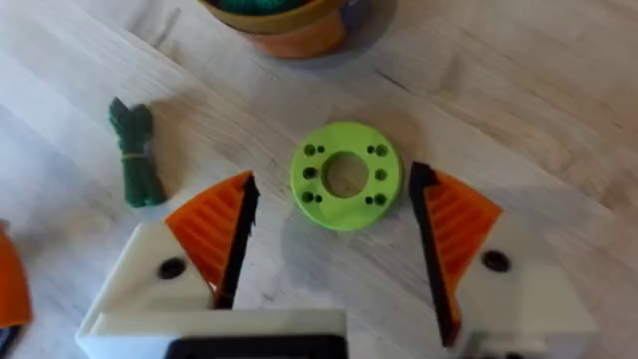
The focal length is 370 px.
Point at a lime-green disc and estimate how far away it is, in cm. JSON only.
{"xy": [345, 175], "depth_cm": 31.8}
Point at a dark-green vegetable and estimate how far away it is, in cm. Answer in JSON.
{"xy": [135, 151], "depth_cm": 33.7}
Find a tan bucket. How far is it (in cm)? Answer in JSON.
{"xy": [298, 40], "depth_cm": 28.6}
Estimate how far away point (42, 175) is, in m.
0.374
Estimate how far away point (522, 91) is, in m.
0.317
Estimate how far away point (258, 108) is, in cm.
35.1
